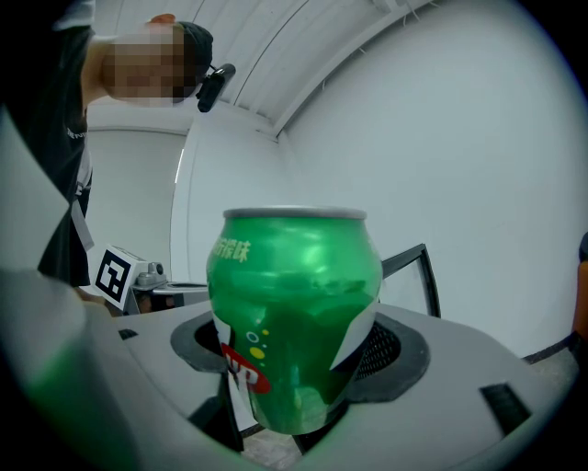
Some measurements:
1. Find the distance between the point at (214, 229) and the camera.
84.8 centimetres
2. From where this photo was taken, how far away is the point at (188, 182)?
80.0 centimetres
3. what is distance of the point at (364, 245) to the camera
6.5 centimetres
4. Tell me whether the point at (217, 189) is closer to the camera than the point at (228, 132). Return a boolean.
True
5. Give the depth of the point at (382, 199) relative to the camera.
80.7 centimetres
6. How far does the point at (292, 176) lie from the point of view of this shot?
141.9 centimetres
